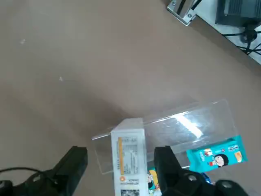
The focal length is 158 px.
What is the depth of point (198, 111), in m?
0.32
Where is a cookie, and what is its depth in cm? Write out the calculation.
Pixel: (128, 141)
Edges: (112, 158), (146, 156)
Size in the image = √((146 − 112)² + (158 − 156)²) = 34 px
Physical size ≈ 3.6 cm
Distance = focal length × physical size ÷ size in the image = 158 × 3.6 ÷ 34 = 16.7 cm
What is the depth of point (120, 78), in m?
0.48
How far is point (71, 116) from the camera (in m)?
0.48
